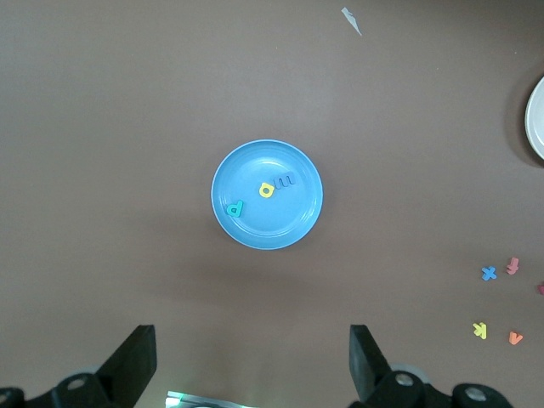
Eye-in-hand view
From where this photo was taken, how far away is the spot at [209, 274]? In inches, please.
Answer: About 25.0 inches from the camera.
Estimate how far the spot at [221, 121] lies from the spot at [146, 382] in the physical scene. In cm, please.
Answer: roughly 50.6 centimeters
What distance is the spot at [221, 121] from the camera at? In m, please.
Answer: About 0.587 meters from the camera.
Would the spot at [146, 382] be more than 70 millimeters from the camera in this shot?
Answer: yes
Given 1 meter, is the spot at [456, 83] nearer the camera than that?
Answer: yes
